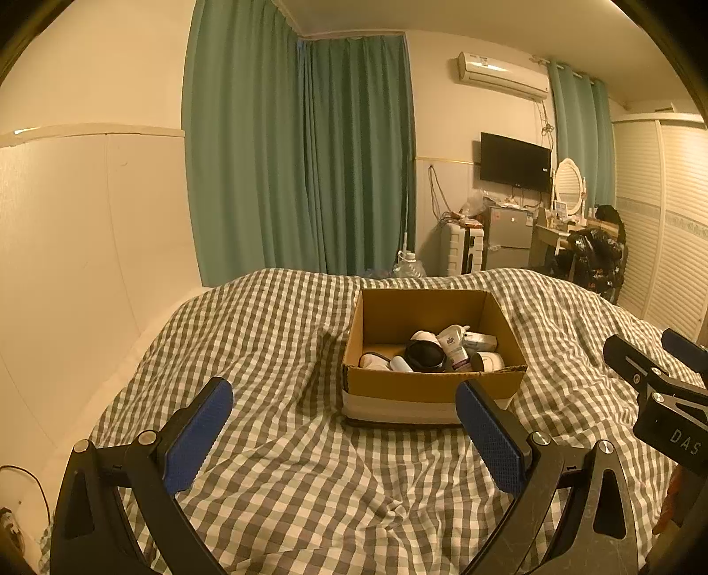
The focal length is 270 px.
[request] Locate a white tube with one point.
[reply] 454,347
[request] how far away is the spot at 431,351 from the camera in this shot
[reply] The depth is 14.8 inches.
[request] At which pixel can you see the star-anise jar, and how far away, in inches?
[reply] This image doesn't seem to have a star-anise jar in it.
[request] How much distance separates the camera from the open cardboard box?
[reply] That's 10.8 inches.
